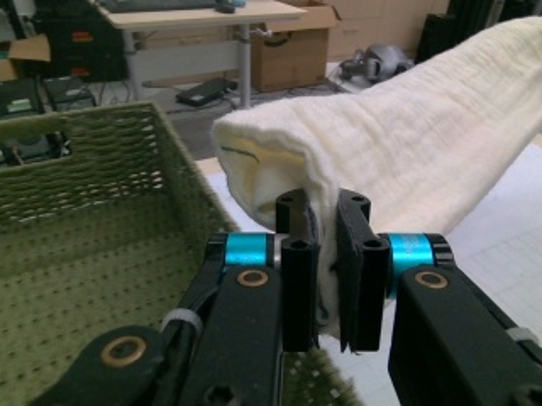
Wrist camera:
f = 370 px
Tell me the distance between the camera and the spot at (171, 102). [centimetres]
234.6 centimeters
Tell me the distance between the camera and the cardboard boxes at (302, 51). [centimetres]
247.6 centimeters
Tell me the distance between the camera and the basket at (51, 254). [centimetres]
36.7 centimeters
Tell me the distance between the camera and the spot at (288, 320). [centimetres]
8.2 centimeters
Tell me the distance between the camera and the spot at (527, 246). [centimetres]
40.6 centimeters
Tell me the distance between the camera and the spot at (304, 22). [centimetres]
232.5 centimeters
Next, the distance between the basket at (51, 254) and the cardboard boxes at (302, 51). [centimetres]
240.5 centimeters
The spot at (422, 198) or the spot at (165, 222): which one is nearer the camera?
the spot at (422, 198)
